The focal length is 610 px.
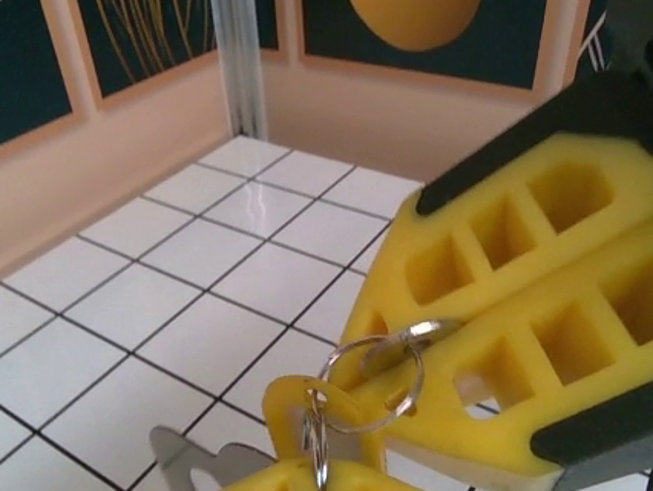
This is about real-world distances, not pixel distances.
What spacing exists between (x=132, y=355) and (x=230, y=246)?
17.4cm

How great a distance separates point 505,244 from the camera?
0.11 metres

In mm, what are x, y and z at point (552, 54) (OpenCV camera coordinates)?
(242, -204, 664)

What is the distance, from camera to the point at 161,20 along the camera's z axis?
29.94 inches

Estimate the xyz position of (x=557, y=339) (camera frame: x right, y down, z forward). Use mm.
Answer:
(36, 15, 95)

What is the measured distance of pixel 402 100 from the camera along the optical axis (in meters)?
0.79

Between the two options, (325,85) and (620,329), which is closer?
(620,329)

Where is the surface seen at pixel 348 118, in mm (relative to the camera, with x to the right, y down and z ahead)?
(30, -173, 842)

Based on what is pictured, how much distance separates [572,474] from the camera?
3.42 inches

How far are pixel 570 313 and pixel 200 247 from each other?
586mm

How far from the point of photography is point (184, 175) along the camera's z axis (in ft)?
2.58

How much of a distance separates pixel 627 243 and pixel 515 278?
0.053 ft

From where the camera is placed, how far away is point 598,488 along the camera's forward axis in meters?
0.40

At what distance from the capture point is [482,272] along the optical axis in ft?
0.32

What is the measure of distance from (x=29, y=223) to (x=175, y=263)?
0.19 m

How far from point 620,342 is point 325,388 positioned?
0.143 feet

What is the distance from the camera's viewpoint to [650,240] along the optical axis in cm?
8.6

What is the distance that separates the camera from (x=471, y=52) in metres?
0.71

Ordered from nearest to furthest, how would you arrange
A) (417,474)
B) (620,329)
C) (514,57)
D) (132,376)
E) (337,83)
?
(620,329), (417,474), (132,376), (514,57), (337,83)

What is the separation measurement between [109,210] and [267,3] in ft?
1.15

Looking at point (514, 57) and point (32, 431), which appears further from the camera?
point (514, 57)

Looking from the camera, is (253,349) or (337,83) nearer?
(253,349)

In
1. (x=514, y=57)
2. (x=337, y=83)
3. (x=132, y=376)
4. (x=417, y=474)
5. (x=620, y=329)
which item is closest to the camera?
(x=620, y=329)
